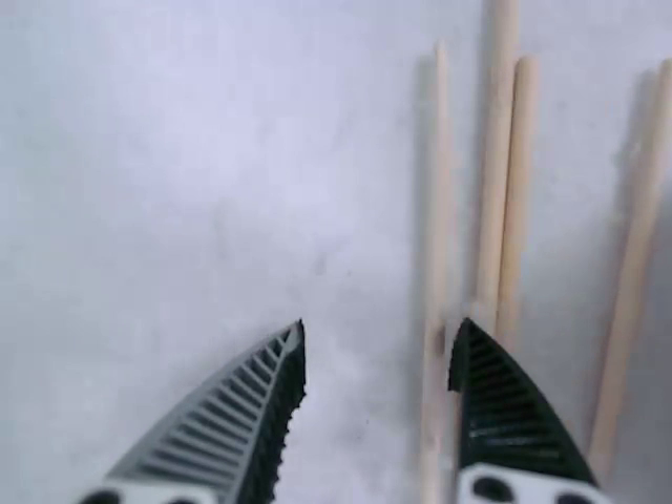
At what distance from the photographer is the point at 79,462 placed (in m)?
0.141

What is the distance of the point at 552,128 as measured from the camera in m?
0.130

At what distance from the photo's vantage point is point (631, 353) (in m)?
0.133

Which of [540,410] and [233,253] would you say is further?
[233,253]

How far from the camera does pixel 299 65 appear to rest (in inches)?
5.14

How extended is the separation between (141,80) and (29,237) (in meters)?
0.055

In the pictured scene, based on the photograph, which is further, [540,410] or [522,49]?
[522,49]

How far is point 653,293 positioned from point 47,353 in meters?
0.173

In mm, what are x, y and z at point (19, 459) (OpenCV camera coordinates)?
(-95, 62, 142)

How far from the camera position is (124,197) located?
5.31 inches

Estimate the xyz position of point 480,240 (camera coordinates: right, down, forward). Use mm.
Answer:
(40, -3, 133)

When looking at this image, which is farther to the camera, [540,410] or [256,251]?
[256,251]

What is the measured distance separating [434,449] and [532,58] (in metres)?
0.113

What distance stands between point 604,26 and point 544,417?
0.343ft

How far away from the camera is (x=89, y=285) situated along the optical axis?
0.450ft

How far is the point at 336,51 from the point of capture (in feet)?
0.426

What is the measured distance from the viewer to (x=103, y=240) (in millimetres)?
136
